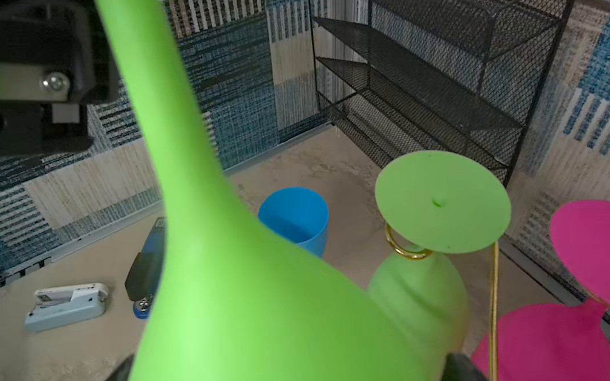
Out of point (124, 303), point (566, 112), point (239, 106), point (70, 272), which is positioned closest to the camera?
point (566, 112)

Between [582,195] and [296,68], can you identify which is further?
[296,68]

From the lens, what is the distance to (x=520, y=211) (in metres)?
0.609

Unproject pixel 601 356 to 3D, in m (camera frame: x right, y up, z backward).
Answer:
(0.178, -0.093, -0.246)

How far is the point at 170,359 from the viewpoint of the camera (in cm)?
6.4

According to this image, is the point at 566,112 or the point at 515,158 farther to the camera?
the point at 515,158

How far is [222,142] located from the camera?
31.04 inches

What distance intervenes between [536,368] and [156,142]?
282mm

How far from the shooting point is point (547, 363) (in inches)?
9.94

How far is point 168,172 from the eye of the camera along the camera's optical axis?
62 millimetres

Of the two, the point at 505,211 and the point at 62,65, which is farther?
the point at 505,211

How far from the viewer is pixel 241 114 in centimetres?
77.5

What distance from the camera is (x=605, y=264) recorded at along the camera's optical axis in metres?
0.200

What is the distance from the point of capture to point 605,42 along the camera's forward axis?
41.8cm

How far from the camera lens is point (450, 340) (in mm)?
284

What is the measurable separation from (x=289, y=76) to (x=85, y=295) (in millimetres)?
511

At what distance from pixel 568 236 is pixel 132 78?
0.756ft

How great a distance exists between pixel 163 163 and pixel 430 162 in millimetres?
219

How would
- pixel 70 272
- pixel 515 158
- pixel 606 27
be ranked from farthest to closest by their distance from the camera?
pixel 70 272
pixel 515 158
pixel 606 27

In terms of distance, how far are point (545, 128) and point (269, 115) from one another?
0.499 m

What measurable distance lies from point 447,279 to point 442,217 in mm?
74

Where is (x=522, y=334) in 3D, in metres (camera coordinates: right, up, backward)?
(0.142, -0.088, -0.266)

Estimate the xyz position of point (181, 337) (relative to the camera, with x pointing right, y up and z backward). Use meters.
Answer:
(-0.020, -0.022, -0.064)
